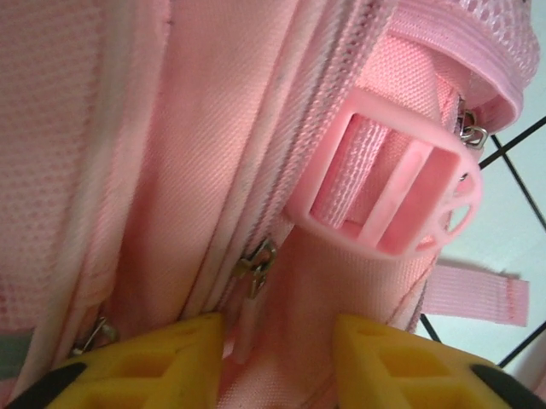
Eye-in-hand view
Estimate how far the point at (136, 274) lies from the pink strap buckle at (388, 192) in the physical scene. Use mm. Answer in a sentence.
Measured in 3D, the distance from the pink strap buckle at (388, 192) to the point at (136, 274) is 60 millimetres.

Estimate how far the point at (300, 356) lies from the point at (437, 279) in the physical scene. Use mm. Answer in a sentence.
Measured in 3D, the distance from the point at (437, 279) to the point at (300, 356) is 127 millimetres.

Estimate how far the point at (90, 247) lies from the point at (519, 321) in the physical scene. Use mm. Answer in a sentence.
Measured in 3D, the distance from the point at (519, 321) to the point at (90, 247) is 229 millimetres.

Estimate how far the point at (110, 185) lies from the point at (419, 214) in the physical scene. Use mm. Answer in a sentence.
Measured in 3D, the distance from the point at (419, 214) to the point at (110, 185) is 64 millimetres.

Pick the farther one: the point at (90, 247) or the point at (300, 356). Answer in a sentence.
Given the point at (90, 247) and the point at (300, 356), the farther one from the lens is the point at (300, 356).

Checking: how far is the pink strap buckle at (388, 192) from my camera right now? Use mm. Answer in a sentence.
Relative to the camera, the pink strap buckle at (388, 192) sits at a depth of 73 millimetres.

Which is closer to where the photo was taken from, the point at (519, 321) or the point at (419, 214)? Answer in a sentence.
Checking the point at (519, 321) against the point at (419, 214), the one with less depth is the point at (419, 214).

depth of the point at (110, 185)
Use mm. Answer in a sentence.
The image puts the point at (110, 185) at a depth of 64 millimetres.

